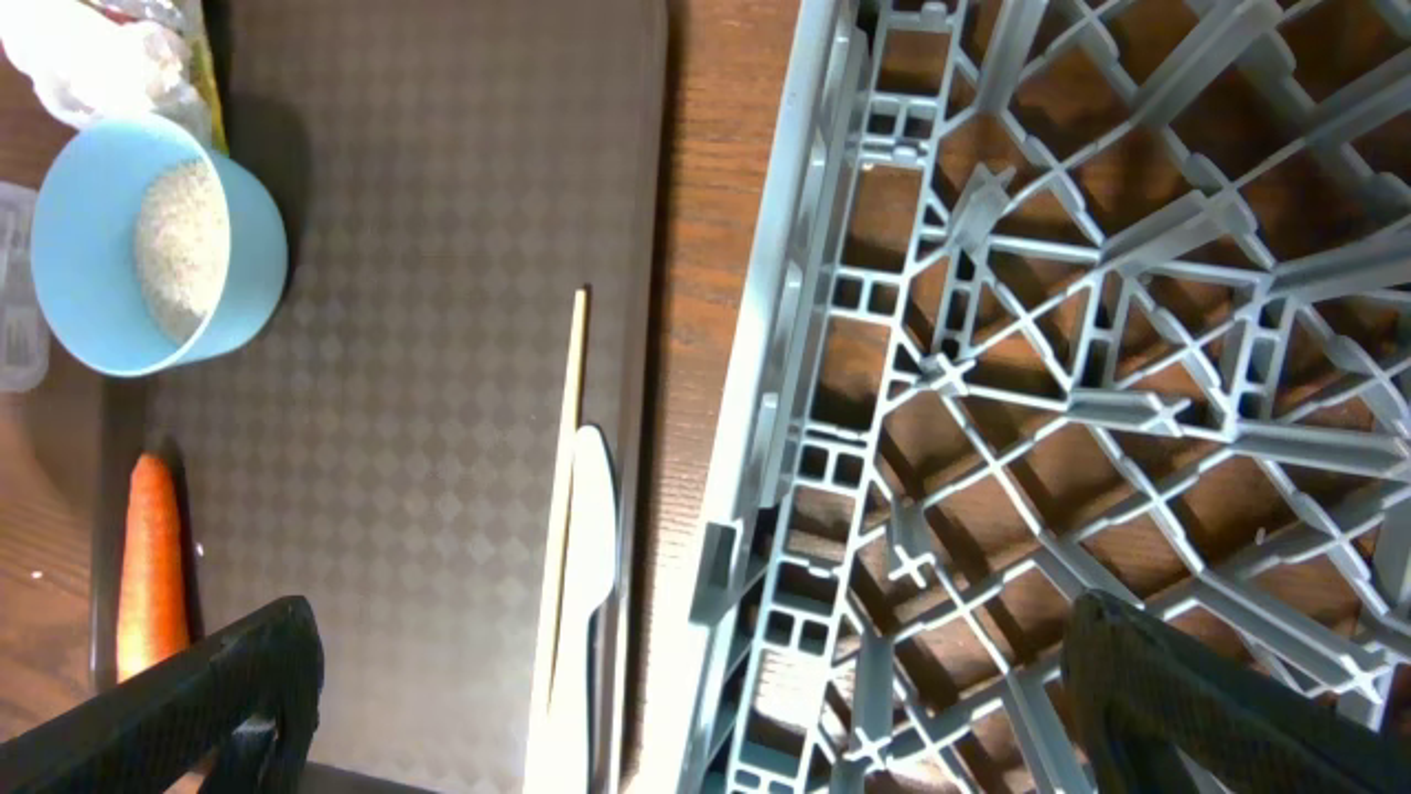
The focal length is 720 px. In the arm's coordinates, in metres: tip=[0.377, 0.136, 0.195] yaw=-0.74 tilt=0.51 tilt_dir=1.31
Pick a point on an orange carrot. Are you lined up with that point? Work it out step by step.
Orange carrot: pixel (155, 636)
Going straight down, the gripper lands at: (827, 492)
Gap right in the picture ≈ -0.330 m
Gap up in the picture ≈ -0.081 m
Picture right, in the arm's axes = (cos(yaw), sin(yaw)) = (cos(-0.74), sin(-0.74)) = (0.738, -0.674)
Picture up, in the arm's axes = (-sin(yaw), cos(yaw)) = (0.674, 0.738)
Move = gap right × picture right + gap up × picture up = -0.330 × (0.738, -0.674) + (-0.081) × (0.674, 0.738) = (-0.298, 0.163) m
New position = tip + move = (0.377, 0.136) + (-0.298, 0.163) = (0.079, 0.299) m
Length of the move = √((-0.298)² + 0.163²) = 0.340 m
Lined up (within 0.02 m)? 0.340 ≥ 0.02, so no
